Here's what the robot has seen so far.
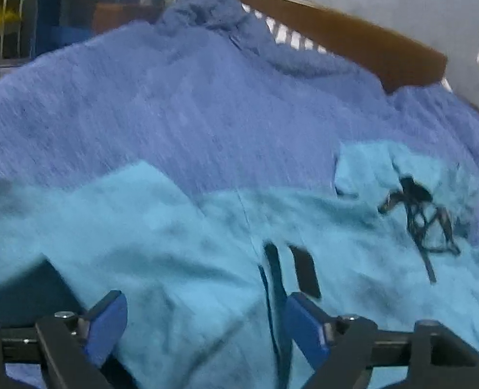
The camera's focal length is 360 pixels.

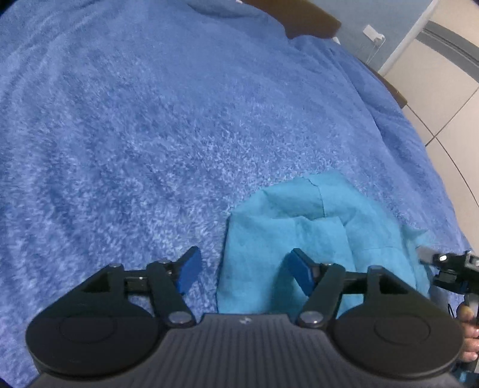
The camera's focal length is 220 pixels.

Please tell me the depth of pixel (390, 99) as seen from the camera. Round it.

around 89 cm

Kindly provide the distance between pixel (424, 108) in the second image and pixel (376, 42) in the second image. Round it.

around 80 cm

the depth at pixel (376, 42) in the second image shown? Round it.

around 139 cm

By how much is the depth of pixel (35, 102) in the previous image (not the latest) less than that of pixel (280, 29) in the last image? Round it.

61 cm

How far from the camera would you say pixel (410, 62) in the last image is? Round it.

around 126 cm

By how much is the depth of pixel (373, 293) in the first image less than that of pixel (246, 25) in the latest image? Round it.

65 cm

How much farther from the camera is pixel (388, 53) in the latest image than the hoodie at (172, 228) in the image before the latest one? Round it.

112 cm

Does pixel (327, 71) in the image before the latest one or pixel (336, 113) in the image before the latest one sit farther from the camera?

pixel (327, 71) in the image before the latest one

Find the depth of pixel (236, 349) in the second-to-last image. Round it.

around 25 cm

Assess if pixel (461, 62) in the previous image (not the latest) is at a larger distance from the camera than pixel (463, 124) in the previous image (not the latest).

yep

